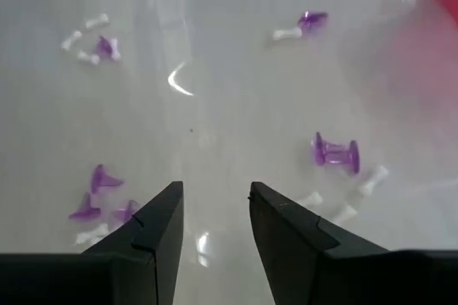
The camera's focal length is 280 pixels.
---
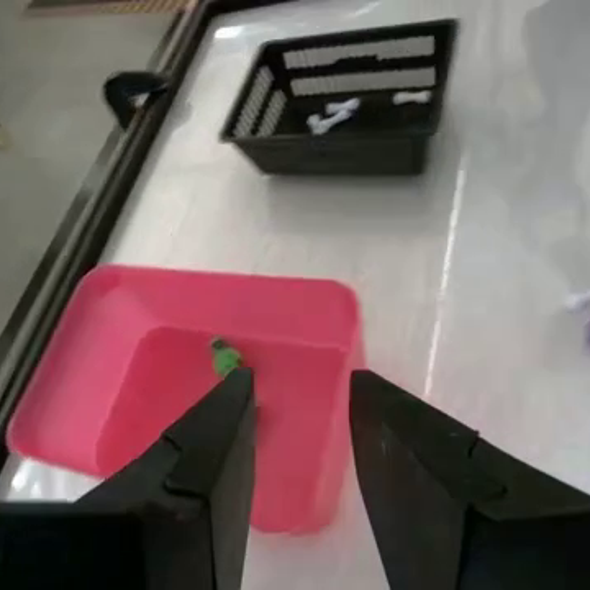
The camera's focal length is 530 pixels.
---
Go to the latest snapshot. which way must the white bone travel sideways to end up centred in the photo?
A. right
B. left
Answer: B
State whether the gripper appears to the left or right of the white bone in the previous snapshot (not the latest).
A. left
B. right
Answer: A
